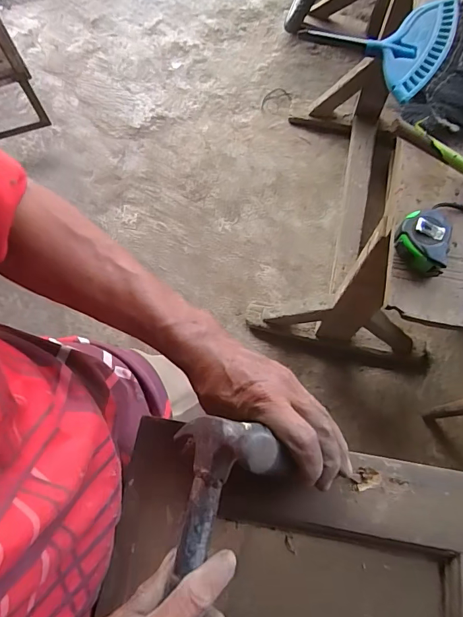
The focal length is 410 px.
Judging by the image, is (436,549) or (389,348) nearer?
(436,549)

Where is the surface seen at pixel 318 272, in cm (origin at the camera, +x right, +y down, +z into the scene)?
(29.5, -12.3, 138.3)

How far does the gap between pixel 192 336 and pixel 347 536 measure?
0.731 feet

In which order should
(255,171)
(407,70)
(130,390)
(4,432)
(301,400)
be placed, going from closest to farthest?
(4,432), (301,400), (130,390), (407,70), (255,171)

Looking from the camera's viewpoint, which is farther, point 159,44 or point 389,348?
point 159,44

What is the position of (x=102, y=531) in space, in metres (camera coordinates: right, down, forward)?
(-0.102, 0.177, 0.326)

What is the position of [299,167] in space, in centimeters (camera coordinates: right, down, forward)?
(25.7, -53.8, 155.9)

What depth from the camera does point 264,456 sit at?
10.08 inches

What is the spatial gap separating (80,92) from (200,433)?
1753 mm

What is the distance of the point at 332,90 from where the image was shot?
1.473 m

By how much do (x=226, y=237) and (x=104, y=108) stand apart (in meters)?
0.767

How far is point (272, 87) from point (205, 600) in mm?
1793

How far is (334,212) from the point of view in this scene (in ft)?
4.749

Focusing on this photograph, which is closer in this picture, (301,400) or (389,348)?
(301,400)

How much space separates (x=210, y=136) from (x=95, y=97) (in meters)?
0.491

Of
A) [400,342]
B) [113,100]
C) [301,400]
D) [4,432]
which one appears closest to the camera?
[4,432]

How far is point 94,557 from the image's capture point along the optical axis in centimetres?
31.9

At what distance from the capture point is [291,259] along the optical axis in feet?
4.622

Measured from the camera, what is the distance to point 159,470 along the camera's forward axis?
0.381 meters

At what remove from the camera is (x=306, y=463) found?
0.308m

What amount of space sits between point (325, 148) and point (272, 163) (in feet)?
0.749

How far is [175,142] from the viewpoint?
62.35 inches

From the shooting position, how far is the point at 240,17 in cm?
178.8
